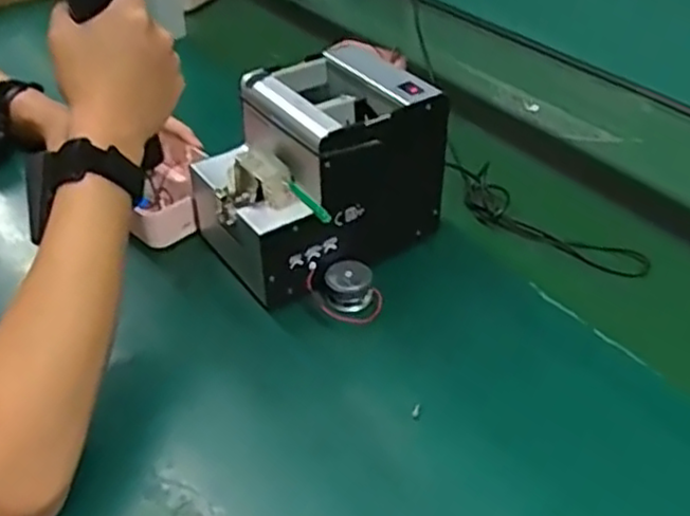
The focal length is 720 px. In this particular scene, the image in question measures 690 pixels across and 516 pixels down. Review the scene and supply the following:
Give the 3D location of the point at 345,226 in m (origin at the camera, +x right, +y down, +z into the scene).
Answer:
(0.000, -0.025, 0.588)

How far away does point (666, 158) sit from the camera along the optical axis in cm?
96.1

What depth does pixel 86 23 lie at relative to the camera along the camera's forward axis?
0.514 meters

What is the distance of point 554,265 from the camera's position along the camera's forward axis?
25.74 inches

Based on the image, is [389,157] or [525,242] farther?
[525,242]

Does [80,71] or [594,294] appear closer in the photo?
[80,71]

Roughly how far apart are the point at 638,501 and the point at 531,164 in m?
0.422

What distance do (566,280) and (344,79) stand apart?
0.266 m

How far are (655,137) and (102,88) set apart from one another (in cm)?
73.2

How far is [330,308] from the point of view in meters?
0.578

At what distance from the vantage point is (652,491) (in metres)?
0.438

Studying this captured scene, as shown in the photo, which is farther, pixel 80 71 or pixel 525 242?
pixel 525 242

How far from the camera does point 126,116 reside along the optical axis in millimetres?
516

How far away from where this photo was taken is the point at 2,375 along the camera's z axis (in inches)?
16.05

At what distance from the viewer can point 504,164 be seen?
0.761m

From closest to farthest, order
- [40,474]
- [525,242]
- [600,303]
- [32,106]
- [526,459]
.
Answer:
[40,474]
[526,459]
[600,303]
[525,242]
[32,106]

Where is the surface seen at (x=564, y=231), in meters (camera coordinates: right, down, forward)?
(0.212, -0.026, 0.699)

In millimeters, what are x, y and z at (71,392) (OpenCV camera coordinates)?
(-164, 81, 434)

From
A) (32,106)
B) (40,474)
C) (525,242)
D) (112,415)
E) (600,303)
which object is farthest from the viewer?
(32,106)

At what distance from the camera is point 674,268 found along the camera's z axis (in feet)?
2.196

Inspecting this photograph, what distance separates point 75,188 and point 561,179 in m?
0.501

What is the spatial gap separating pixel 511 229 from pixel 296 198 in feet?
0.777

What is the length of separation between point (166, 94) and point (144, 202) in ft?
0.441
